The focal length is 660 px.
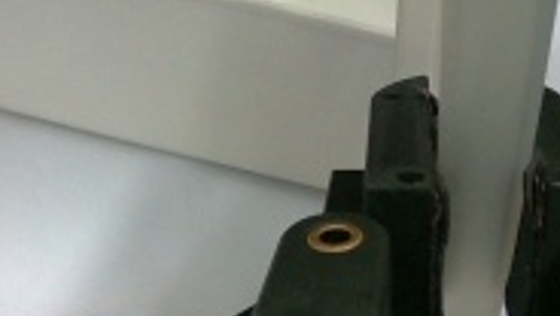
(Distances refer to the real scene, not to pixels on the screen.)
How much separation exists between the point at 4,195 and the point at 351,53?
6.20 inches

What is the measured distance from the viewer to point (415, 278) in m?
0.078

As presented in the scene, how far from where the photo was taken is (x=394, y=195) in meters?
0.076

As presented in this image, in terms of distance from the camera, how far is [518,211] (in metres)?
0.076

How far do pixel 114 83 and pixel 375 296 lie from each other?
210 mm

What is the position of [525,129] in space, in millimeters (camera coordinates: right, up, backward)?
(27, 3, -70)

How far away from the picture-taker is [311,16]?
19.4cm

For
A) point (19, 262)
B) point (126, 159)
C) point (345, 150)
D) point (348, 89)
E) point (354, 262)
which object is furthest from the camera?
point (126, 159)

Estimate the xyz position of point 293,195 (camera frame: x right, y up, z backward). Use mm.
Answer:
(6, -15, -271)

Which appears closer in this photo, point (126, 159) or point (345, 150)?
point (345, 150)

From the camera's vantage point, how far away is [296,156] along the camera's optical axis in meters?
0.252

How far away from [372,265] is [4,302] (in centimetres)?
21.2

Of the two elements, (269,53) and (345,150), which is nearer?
(269,53)

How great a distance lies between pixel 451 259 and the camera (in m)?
0.080

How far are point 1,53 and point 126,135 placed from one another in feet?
0.178

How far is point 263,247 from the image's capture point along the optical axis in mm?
257

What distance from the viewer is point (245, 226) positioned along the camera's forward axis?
263 millimetres

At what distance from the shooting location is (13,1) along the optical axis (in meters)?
0.241

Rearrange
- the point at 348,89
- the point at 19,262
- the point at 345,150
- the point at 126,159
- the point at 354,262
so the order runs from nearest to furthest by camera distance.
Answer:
1. the point at 354,262
2. the point at 348,89
3. the point at 345,150
4. the point at 19,262
5. the point at 126,159

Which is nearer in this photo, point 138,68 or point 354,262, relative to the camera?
point 354,262

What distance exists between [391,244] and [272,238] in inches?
7.18

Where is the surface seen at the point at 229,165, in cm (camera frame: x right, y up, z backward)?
(-1.9, -0.3, -27.4)
